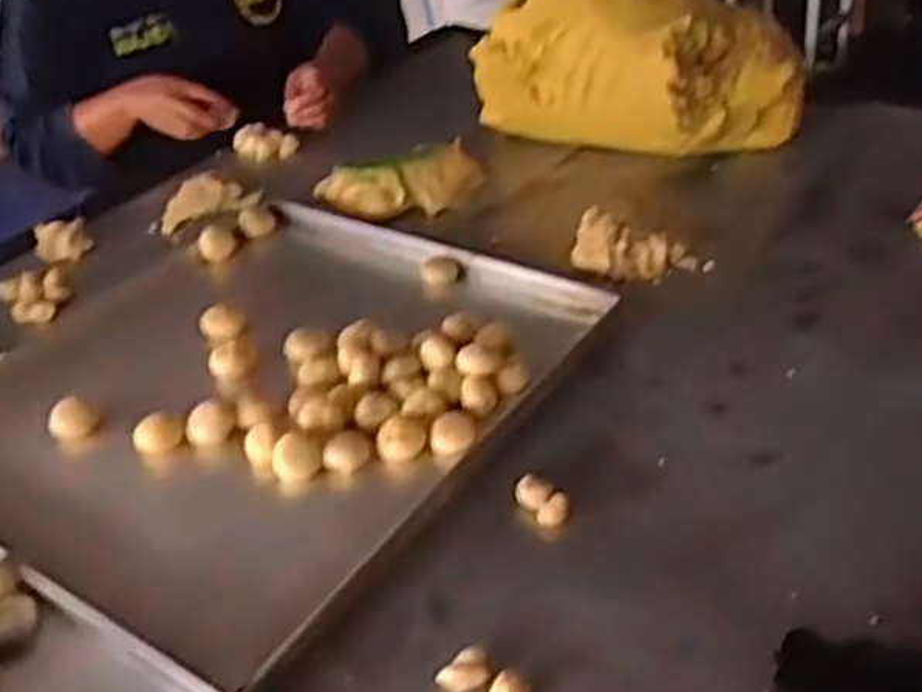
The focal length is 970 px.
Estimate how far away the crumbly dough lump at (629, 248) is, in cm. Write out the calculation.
Edge pixels: (580, 218), (703, 267)
Actual size ≈ 14.5 cm
Apparent size = √((703 - 580)² + (267 - 218)²) = 132 px
Distance from the camera = focal length · actual size / apparent size = 970 · 14.5 / 132 = 106.6 cm
